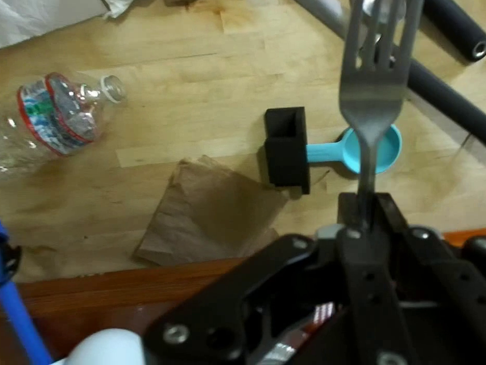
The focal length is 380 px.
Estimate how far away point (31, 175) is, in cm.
46.0
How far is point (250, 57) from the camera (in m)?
0.41
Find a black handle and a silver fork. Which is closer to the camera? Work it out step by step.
Black handle: at (449, 17), depth ≈ 39.2 cm
Silver fork: at (373, 81), depth ≈ 15.2 cm
Comparison: 15.2 < 39.2
Answer: silver fork
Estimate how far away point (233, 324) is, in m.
0.09
